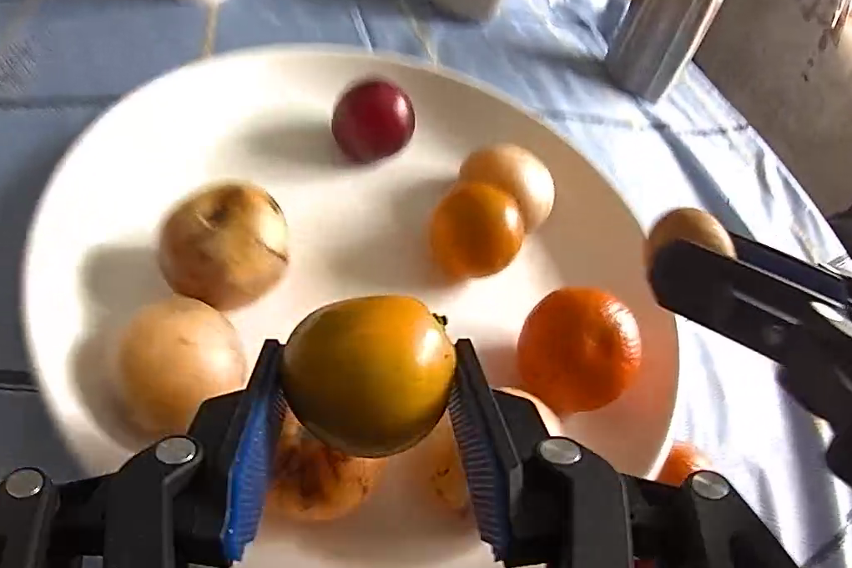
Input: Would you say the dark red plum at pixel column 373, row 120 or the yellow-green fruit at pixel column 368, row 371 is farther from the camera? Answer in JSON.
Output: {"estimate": "dark red plum"}
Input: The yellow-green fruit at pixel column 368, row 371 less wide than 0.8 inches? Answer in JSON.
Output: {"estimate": false}
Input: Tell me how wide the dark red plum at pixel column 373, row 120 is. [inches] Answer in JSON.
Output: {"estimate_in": 1.6}
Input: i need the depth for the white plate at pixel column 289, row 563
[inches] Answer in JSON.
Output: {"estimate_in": 4.4}
